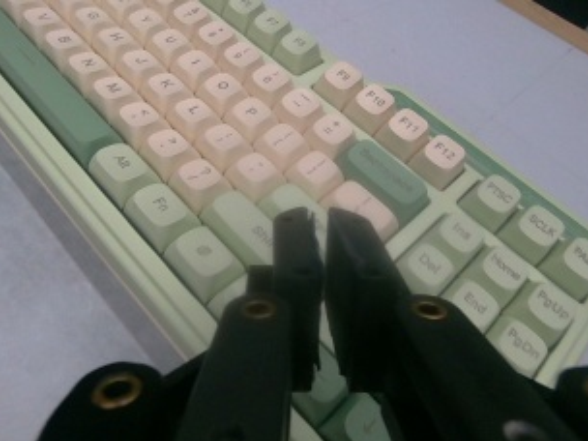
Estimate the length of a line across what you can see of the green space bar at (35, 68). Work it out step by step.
Actual size ≈ 1.7 cm
Edge pixels: (15, 87), (47, 58)
Size in the image = √((47 - 15)² + (87 - 58)²) = 43 px
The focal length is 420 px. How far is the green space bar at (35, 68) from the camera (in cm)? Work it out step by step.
Distance = focal length × actual size / size in the image = 420 × 1.7 / 43 = 16.6 cm
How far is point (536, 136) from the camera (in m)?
0.258
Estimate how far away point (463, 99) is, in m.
0.265
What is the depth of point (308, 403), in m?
0.118
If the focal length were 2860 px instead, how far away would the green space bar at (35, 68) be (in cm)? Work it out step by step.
Distance = focal length × actual size / size in the image = 2860 × 1.7 / 43 = 113.1 cm
